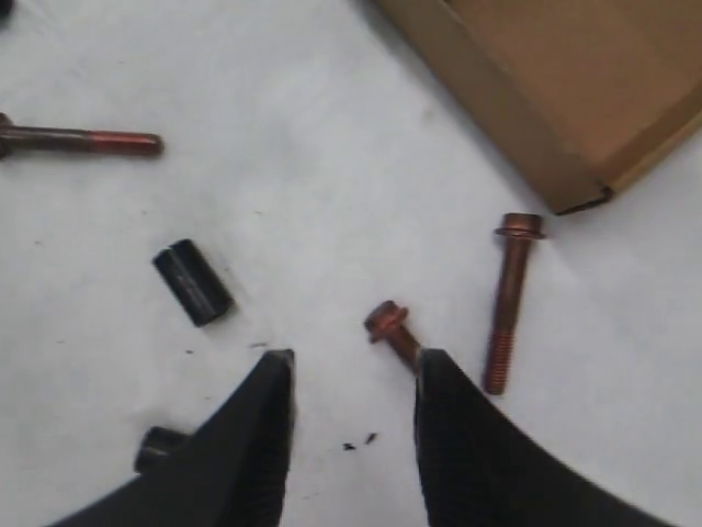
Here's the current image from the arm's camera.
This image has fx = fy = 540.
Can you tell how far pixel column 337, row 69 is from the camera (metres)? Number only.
0.232
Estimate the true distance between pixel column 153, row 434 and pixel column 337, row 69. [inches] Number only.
6.6
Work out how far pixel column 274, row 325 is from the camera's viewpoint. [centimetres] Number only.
22.7
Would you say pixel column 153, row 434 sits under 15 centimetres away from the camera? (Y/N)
N
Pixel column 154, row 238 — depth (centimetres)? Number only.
22.9
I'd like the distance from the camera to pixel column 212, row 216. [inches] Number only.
9.0
